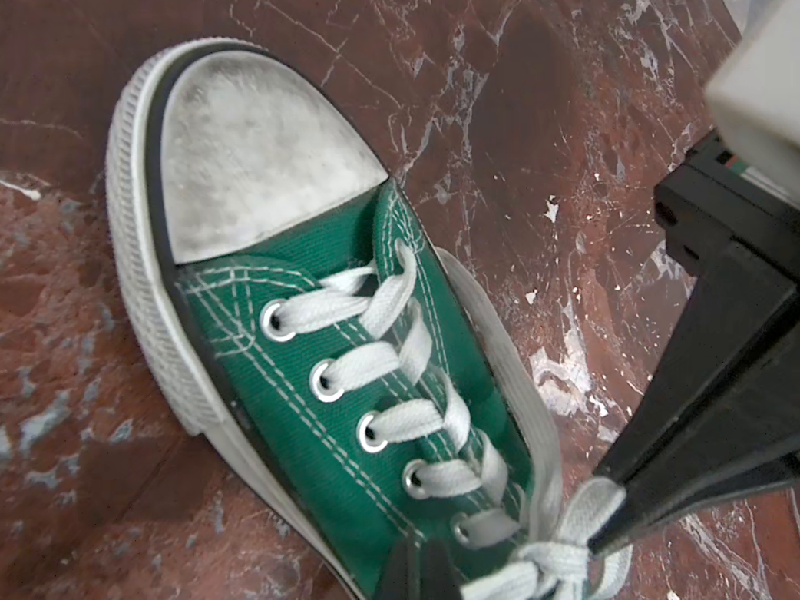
> Considering only horizontal position, should the scuffed greyish rubber toe cap near (266,160) be moved right or left to be centred in the frame?
[a] right [b] left
[a] right
> If the gripper stays put, does the green sneaker need to shift left to align with it?
[a] Yes [b] No
[b] No
> Regarding the picture, is the green sneaker down or up from the scuffed greyish rubber toe cap near (266,160)?
[a] up [b] down
[b] down
